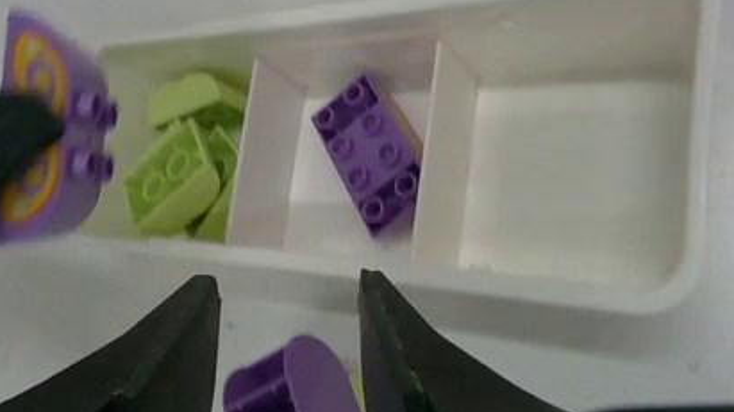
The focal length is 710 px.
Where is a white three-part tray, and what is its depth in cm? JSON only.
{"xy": [552, 93], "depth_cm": 26.2}
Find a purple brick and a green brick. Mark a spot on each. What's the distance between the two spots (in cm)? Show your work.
Purple brick: at (374, 156), depth ≈ 27.7 cm
Green brick: at (172, 188), depth ≈ 31.4 cm
Gap across the image ≈ 8.7 cm
Depth gap = 31.4 − 27.7 = 3.7 cm
Straight-line distance = √(gap across the image² + depth gap²) = √(8.7² + 3.7²) = 9.5 cm
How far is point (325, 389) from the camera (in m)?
0.249
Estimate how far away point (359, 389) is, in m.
0.288
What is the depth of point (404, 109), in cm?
29.9
